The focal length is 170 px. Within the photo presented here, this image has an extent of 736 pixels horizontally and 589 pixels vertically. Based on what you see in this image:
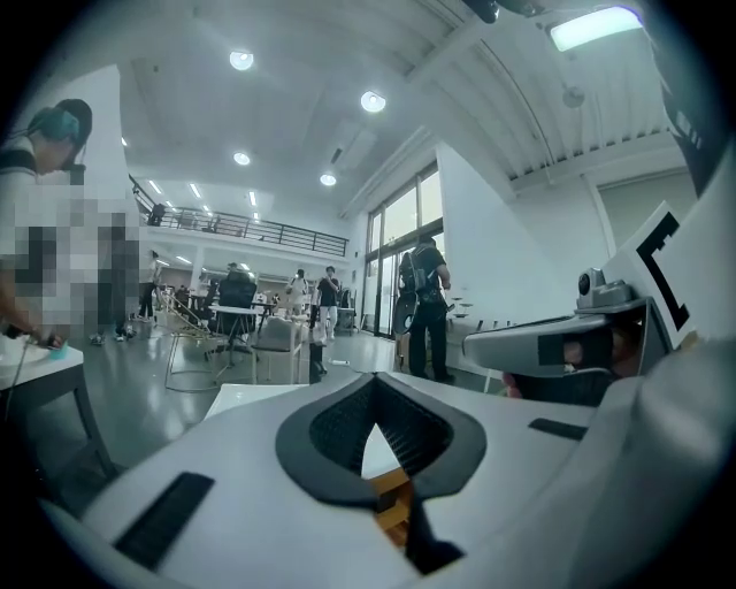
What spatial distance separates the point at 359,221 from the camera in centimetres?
609.9

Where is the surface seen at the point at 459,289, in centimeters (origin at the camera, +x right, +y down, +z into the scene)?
(138.3, -3.5, 254.6)

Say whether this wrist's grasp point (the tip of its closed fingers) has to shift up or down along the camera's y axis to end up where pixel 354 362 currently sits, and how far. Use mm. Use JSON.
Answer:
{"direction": "down", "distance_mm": 941}

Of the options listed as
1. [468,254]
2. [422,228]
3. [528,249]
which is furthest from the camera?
[422,228]

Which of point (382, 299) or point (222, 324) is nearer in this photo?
point (222, 324)

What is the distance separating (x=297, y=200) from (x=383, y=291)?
4709 millimetres

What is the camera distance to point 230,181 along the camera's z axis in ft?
14.324

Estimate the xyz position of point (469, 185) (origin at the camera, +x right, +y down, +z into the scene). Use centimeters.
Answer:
(166.6, -178.7, 243.6)

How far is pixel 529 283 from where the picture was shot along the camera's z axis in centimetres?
167.8

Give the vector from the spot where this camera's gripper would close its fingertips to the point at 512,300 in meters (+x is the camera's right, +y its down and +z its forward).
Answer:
(1.786, 0.065, 1.741)

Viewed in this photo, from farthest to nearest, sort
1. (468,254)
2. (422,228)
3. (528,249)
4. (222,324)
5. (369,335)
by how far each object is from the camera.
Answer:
(369,335), (422,228), (468,254), (528,249), (222,324)

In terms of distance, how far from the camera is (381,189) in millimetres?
4919

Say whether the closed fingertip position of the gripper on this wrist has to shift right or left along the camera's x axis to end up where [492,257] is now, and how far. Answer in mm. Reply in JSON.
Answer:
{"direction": "right", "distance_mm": 1698}

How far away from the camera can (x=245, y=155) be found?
3.499 meters

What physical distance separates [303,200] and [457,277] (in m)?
6.061

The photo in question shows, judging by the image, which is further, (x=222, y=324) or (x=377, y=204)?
(x=377, y=204)

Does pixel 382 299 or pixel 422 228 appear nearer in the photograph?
pixel 422 228

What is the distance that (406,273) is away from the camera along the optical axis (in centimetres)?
189.5

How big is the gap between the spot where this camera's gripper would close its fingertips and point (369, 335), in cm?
493.1

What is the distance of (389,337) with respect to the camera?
14.475ft

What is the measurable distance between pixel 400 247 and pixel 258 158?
5350 millimetres

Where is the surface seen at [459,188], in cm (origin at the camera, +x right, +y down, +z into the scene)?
(156.6, -183.5, 261.9)

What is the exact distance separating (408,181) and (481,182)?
263.8 centimetres

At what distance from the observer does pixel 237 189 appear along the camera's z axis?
181.04 inches

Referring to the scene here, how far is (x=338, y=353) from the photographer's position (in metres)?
2.726

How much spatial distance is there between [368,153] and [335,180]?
1359mm

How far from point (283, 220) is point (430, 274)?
19.397ft
